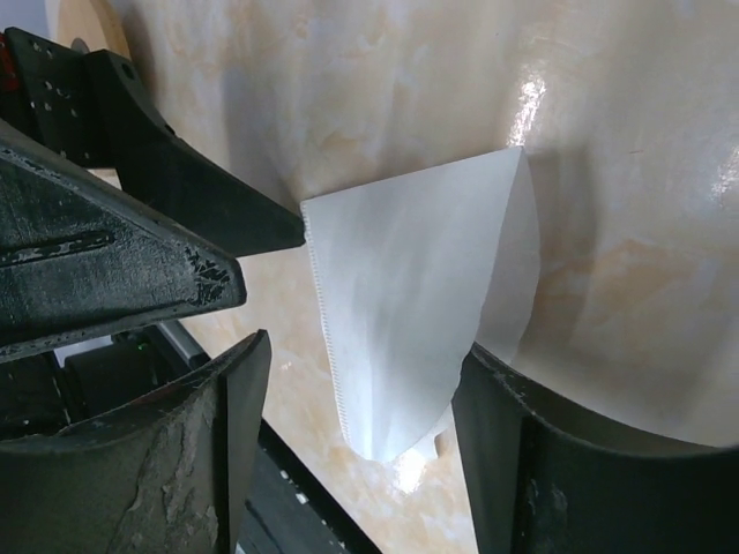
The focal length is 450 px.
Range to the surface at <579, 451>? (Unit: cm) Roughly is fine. approx. 6 cm
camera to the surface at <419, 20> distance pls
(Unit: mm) approx. 141 mm
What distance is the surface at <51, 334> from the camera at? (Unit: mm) approx. 114 mm
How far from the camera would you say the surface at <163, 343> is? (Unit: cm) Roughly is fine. approx. 37 cm
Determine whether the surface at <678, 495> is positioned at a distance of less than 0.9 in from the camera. no
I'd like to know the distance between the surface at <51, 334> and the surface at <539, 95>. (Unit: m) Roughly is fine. approx. 0.14 m
